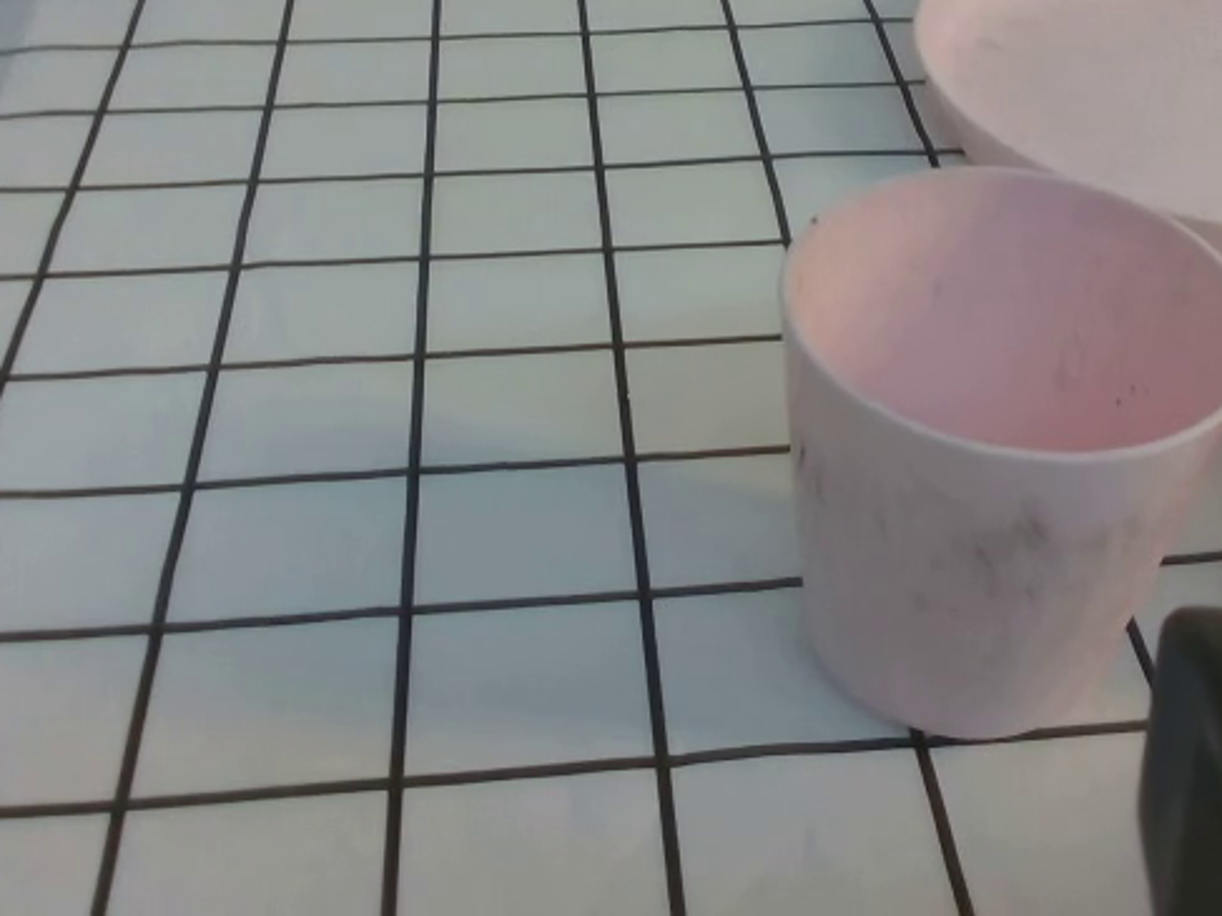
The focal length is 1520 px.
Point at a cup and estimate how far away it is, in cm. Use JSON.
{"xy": [1025, 357], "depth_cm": 30.8}
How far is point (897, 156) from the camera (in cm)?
45.9
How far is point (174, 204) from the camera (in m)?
0.43
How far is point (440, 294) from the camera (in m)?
0.40
